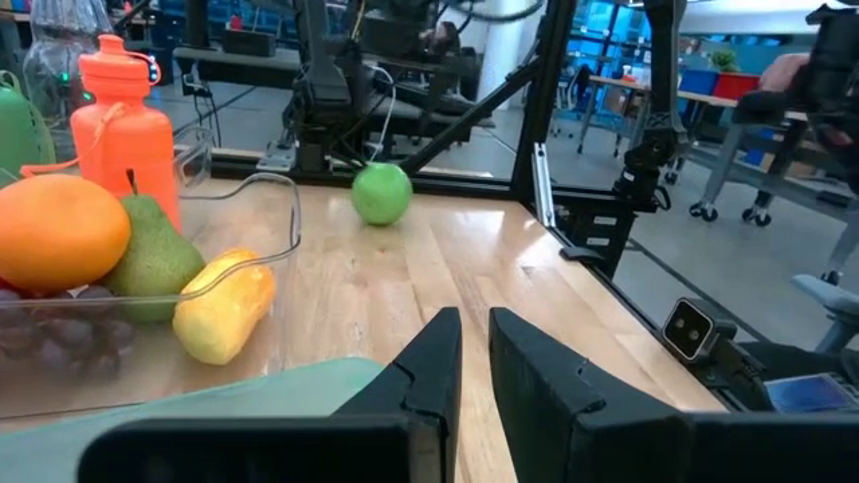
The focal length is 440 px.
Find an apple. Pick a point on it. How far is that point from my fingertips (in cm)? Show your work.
Where the fingertips would meet: at (473, 322), depth ≈ 11.0 cm
Apple: at (380, 185), depth ≈ 56.1 cm
Ahead = object depth - fingertip depth = 56.1 - 11.0 = 45.1 cm
Right of the fingertips ≈ -7.8 cm
Down from the fingertips ≈ -9.7 cm
Straight-line distance = sqrt(ahead^2 + right^2 + down^2) = sqrt(45.1^2 + (-7.8)^2 + (-9.7)^2) = 46.8 cm
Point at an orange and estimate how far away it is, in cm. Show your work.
Location: (63, 216)
Opposite edges: (65, 175), (65, 289)
Span in pixels = 289 - 175 = 114 px
Physical span ≈ 6.4 cm
Distance = focal length * physical span / span in pixels = 440 * 6.4 / 114 = 24.7 cm
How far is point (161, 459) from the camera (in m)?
0.036
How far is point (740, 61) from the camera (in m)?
3.785
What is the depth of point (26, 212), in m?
0.222
